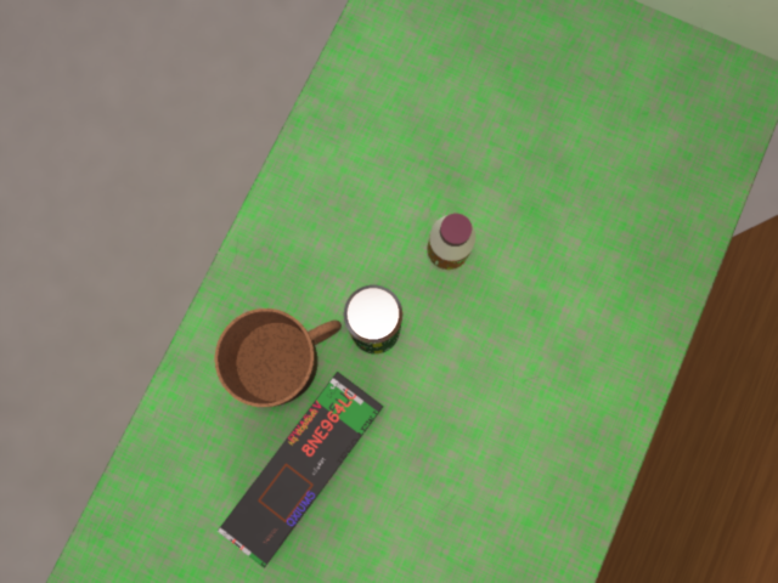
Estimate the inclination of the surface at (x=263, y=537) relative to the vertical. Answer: 90°
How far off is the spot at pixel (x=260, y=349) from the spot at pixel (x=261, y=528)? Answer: 0.190 m
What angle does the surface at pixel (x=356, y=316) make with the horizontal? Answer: 0°
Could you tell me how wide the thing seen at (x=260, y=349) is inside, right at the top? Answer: 0.089 m
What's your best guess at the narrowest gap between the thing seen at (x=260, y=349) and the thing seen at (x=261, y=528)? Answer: 0.018 m
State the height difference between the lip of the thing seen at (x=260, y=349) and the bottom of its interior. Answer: 0.072 m
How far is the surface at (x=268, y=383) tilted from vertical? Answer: 90°
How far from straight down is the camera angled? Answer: 9°
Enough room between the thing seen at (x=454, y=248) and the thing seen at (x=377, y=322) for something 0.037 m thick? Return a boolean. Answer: True
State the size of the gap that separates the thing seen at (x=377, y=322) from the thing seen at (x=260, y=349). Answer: 0.007 m
